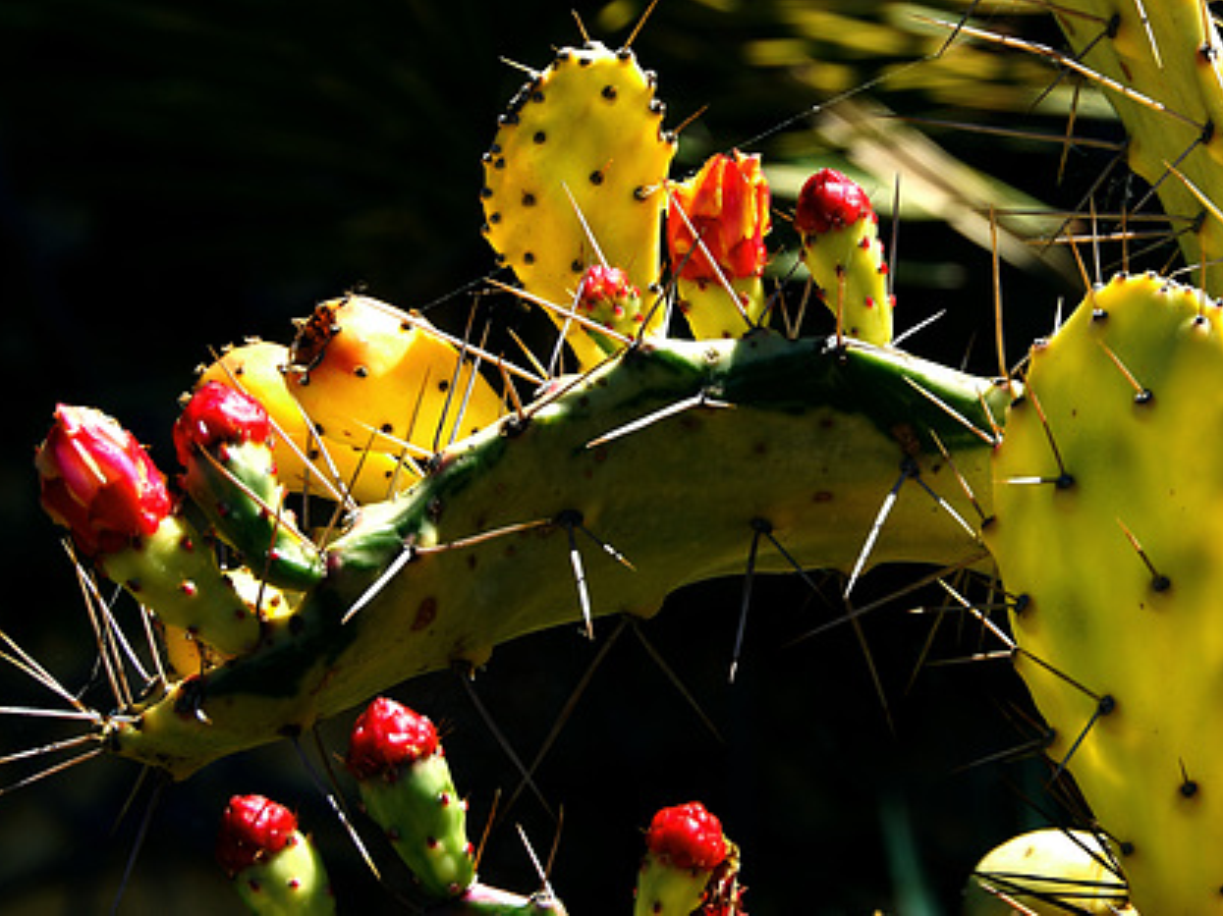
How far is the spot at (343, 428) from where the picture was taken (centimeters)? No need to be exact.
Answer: Its depth is about 71 centimeters.
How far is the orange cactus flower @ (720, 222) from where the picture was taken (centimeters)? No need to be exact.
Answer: Its depth is about 73 centimeters.
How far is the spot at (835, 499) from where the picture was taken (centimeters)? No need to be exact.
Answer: Its depth is about 69 centimeters.
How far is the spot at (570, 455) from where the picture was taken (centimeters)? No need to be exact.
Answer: Its depth is about 66 centimeters.
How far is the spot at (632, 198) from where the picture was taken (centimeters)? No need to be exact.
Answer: Its depth is about 74 centimeters.
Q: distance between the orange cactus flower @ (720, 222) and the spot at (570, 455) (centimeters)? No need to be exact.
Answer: The distance is about 9 centimeters.
